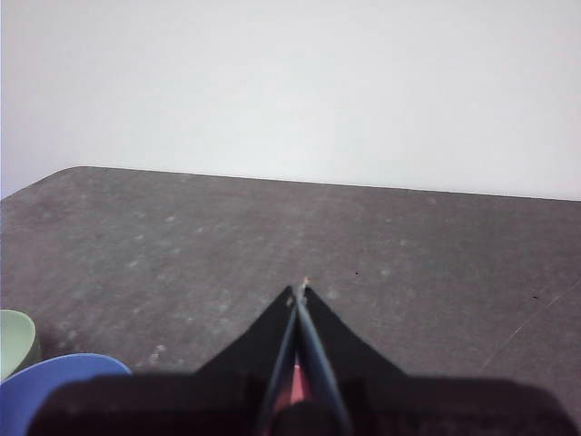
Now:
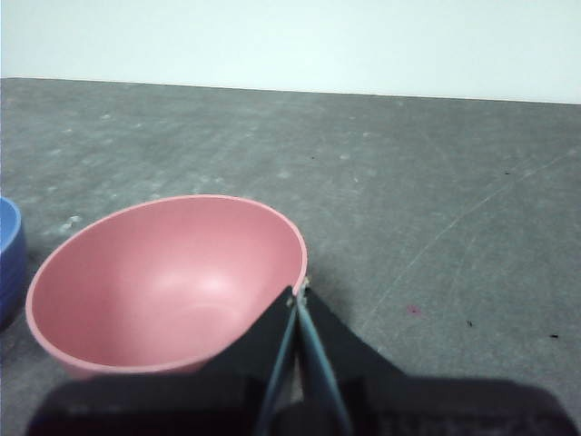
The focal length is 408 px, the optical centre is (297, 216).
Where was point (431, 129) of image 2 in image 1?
[464, 236]
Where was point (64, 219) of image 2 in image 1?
[152, 348]
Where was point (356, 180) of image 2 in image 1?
[397, 303]
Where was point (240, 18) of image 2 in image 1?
[285, 123]
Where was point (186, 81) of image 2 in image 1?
[236, 173]
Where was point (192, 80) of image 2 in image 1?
[241, 172]
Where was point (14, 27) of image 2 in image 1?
[84, 125]
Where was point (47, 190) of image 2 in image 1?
[133, 312]
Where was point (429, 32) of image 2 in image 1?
[459, 137]
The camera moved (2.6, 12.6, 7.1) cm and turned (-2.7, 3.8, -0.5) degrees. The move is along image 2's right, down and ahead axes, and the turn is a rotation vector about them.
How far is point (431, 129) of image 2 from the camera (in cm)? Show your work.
Match in image 1: (464, 236)
Lens distortion: small
Corrected for the turn = (464, 236) rotated by (2.7, -3.8, 0.5) degrees = (433, 218)
Parallax in y = 218 − 129 = 89 px
Pixels from centre = 218 − 216 = 2 px
Depth = (focal length × move down − pixels from centre × move ahead) / parallax = (408 × 12.6 − 2 × 7.1) / 89 = (5140.8 − 14.2) / 89 = 5126.6 / 89 = 57.6 cm
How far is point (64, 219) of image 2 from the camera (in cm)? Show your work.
Match in image 1: (152, 348)
Lens distortion: small
Corrected for the turn = (152, 348) rotated by (2.7, -3.8, 0.5) degrees = (122, 329)
Parallax in y = 329 − 219 = 110 px
Pixels from centre = 329 − 216 = 113 px
Depth = (focal length × move down − pixels from centre × move ahead) / parallax = (408 × 12.6 − 113 × 7.1) / 110 = (5140.8 − 802.3) / 110 = 4338.5 / 110 = 39.4 cm
